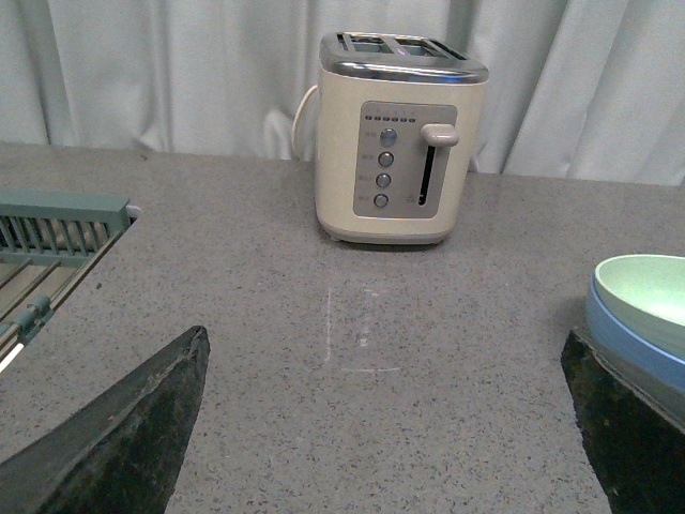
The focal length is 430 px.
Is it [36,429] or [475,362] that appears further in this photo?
[475,362]

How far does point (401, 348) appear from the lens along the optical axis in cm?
34.8

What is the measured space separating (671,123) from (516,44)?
27.7 cm

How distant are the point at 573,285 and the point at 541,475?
9.39 inches

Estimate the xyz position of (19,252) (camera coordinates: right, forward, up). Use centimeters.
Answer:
(-42.6, 56.0, 1.5)

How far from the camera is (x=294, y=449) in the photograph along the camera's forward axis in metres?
0.266

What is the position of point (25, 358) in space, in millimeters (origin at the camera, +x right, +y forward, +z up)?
(-239, 319, -71)

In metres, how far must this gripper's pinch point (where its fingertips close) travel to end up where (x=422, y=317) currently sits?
0.289

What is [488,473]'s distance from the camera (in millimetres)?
260

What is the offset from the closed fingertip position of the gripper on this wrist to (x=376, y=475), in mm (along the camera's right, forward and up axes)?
(10, 153, -109)

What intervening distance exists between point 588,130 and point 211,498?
70.3cm

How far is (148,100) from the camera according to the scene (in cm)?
64.9

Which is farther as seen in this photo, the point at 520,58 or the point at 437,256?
the point at 520,58

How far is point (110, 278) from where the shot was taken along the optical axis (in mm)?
404

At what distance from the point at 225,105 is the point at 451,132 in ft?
1.330

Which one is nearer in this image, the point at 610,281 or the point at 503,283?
the point at 610,281

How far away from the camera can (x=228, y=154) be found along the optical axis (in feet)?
2.262

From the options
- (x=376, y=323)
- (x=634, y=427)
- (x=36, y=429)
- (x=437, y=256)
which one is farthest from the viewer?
(x=437, y=256)

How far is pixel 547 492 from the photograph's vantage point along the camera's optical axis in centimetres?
25.3

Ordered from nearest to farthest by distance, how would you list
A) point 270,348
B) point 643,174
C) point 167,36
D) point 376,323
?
point 270,348 → point 376,323 → point 167,36 → point 643,174

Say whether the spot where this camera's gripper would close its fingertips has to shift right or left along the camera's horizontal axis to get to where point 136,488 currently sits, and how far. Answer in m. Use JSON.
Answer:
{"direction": "left", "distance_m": 0.045}

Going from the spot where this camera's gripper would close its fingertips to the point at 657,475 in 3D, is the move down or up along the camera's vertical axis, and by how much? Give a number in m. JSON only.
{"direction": "down", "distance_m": 0.017}

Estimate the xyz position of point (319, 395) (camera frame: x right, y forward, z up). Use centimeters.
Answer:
(-1.6, 30.3, -9.4)

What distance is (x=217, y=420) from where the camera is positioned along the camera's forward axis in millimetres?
280

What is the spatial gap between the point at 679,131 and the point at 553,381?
1.836 feet

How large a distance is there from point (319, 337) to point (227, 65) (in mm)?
459

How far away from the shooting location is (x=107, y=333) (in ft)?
1.127
